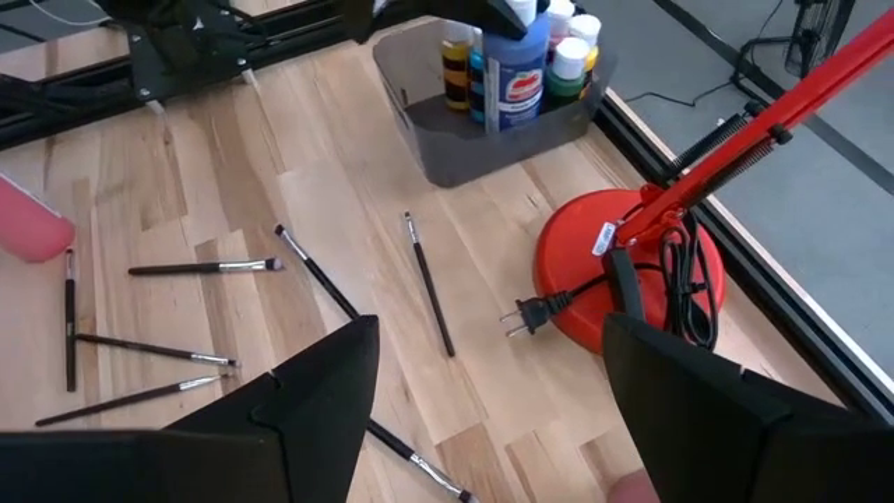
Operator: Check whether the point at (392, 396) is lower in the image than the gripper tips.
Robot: Yes.
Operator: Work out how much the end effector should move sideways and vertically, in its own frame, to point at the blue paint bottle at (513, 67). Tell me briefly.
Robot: Move the gripper 3.4cm right and 6.6cm up.
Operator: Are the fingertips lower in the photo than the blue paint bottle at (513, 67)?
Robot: Yes.
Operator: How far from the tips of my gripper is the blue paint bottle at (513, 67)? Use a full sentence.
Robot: Distance from the claw tips to the blue paint bottle at (513, 67) is estimated at 30.0cm.
